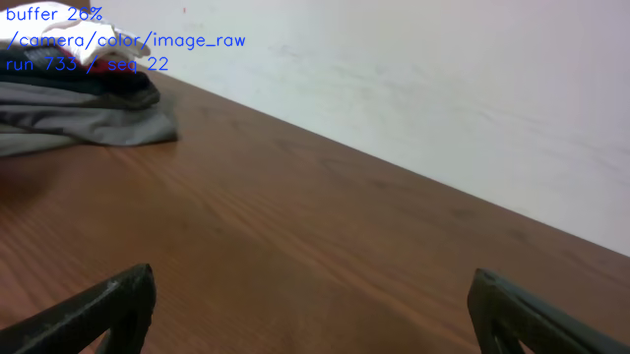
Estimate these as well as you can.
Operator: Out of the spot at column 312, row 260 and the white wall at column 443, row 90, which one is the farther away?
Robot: The white wall at column 443, row 90
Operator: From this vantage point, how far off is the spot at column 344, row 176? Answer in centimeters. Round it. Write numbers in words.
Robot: Fifty-four centimetres
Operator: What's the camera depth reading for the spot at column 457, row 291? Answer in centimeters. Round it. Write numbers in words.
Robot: Thirty-five centimetres
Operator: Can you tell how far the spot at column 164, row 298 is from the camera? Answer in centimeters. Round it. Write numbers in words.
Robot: Twenty-seven centimetres
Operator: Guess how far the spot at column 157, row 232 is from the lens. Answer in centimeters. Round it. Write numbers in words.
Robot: Thirty-four centimetres
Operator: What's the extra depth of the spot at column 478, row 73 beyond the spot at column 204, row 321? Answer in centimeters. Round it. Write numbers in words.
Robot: Twenty-four centimetres
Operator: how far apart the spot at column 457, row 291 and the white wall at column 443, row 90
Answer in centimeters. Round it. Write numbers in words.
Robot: Thirty-four centimetres
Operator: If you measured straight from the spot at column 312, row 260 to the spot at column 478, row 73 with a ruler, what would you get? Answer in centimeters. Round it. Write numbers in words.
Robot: Forty centimetres
